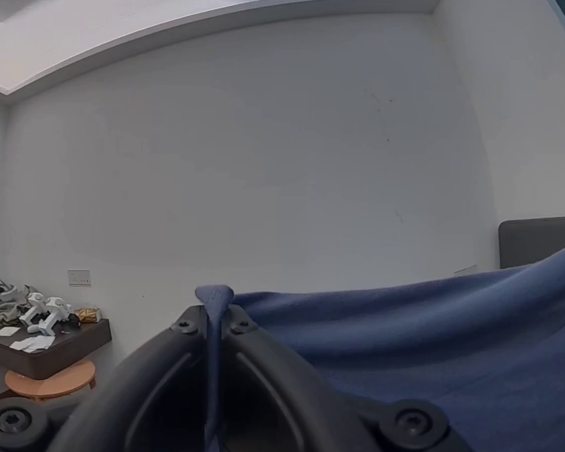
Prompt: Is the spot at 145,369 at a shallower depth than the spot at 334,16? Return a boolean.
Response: True

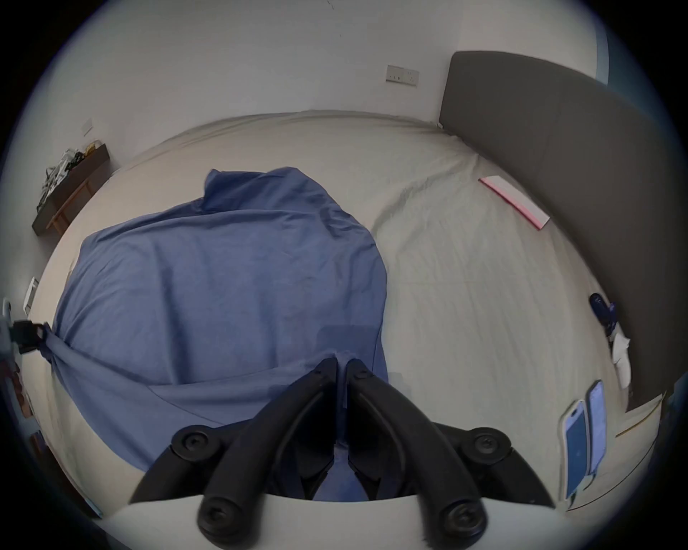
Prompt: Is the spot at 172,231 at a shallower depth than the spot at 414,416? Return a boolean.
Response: False

